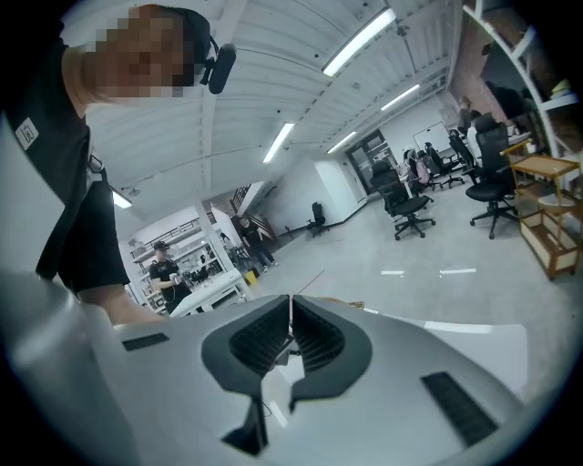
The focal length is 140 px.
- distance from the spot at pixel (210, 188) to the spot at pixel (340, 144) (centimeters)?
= 410.1
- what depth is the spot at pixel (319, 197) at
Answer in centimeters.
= 453.0
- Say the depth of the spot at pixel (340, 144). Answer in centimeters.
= 380.7
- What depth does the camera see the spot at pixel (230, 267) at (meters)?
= 3.321
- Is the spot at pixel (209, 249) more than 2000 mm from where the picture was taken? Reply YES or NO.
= YES
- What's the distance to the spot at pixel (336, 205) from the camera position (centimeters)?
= 436.3
